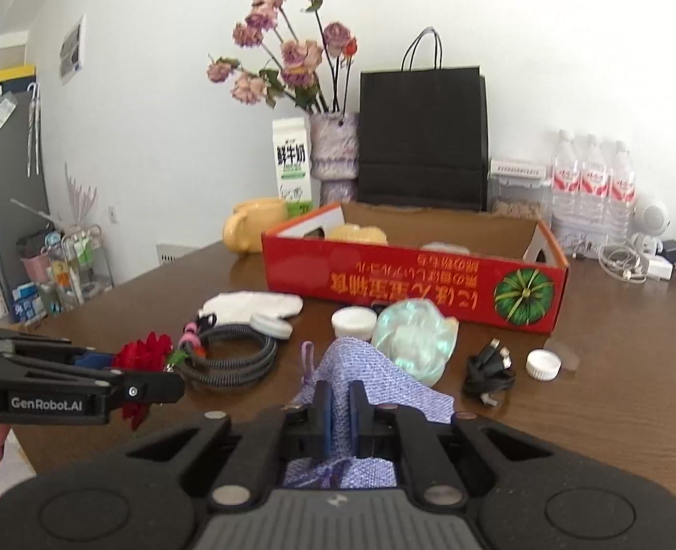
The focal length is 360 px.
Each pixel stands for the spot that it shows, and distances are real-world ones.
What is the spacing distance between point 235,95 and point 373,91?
0.284m

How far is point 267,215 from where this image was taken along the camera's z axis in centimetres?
58.4

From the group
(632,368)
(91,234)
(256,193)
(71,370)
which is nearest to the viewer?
(71,370)

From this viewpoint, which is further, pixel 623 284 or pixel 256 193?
pixel 256 193

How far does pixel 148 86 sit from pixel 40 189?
1.703m

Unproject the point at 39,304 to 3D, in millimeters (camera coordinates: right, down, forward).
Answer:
(-2153, 159, 1927)

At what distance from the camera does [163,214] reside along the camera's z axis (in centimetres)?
128.7

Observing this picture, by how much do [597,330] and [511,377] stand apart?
165 millimetres

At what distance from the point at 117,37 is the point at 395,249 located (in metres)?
1.690

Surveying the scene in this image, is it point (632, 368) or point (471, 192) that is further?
point (471, 192)

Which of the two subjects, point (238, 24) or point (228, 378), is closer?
point (228, 378)

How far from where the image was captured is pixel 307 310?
0.388 m

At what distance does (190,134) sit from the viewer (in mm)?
1085

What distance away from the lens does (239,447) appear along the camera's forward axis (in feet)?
0.225

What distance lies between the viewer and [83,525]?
0.115 ft

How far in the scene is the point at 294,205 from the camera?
771 mm

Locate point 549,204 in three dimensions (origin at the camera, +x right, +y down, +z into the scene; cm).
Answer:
(40.3, -14.3, 59.8)

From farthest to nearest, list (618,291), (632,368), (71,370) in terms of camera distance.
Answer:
1. (618,291)
2. (632,368)
3. (71,370)

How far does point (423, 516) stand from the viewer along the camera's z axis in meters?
0.046

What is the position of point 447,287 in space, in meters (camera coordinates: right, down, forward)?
(0.106, 0.011, 0.338)

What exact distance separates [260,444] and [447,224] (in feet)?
1.686

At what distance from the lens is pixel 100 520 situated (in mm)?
37

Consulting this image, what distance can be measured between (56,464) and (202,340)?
177 mm
